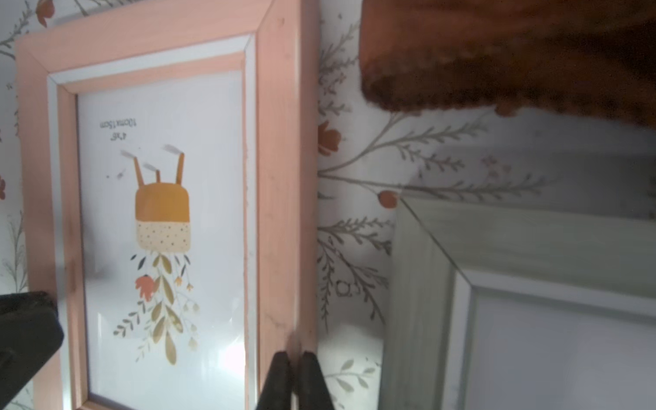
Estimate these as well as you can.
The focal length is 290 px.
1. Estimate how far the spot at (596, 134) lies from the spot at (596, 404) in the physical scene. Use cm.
7.4 cm.
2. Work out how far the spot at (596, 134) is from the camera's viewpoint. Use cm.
9.6 cm.
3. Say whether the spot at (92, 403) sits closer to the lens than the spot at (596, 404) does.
No.
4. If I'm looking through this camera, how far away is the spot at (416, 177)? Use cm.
10.7 cm.
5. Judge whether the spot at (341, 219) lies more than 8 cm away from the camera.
Yes.
